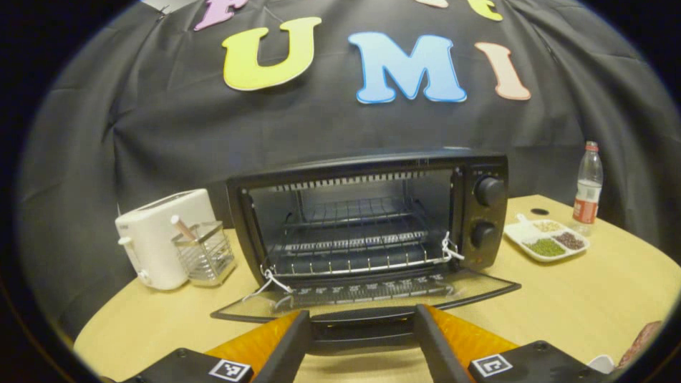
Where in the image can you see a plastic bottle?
(586,181)

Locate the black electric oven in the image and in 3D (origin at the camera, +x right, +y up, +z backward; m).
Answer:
(480,193), at (0.170, 0.000, -0.242)

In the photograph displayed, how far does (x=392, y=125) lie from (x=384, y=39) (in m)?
0.364

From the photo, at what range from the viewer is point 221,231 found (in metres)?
0.404

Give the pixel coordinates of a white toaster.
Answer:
[157, 235]

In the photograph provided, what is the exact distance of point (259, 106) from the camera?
1.996ft

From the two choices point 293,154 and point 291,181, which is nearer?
point 291,181

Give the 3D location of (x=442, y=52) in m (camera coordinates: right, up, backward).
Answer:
(0.339, 0.562, -0.602)

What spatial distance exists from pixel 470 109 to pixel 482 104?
0.061 metres

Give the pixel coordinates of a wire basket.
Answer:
(205,253)

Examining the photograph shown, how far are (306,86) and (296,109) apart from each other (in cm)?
8.7

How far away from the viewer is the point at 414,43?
599mm

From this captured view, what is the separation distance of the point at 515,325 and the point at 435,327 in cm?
19.4

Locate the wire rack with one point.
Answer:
[355, 235]

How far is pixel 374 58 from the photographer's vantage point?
1.979 ft

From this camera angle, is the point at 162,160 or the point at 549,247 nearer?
the point at 549,247

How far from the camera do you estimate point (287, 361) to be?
8.0 cm

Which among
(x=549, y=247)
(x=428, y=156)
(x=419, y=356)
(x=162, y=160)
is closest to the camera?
(x=419, y=356)

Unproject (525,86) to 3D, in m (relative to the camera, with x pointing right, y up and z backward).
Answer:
(0.725, 0.504, -0.599)

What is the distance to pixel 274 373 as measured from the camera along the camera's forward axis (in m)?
0.063

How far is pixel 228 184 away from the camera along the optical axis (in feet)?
0.856

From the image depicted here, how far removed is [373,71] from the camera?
610 millimetres
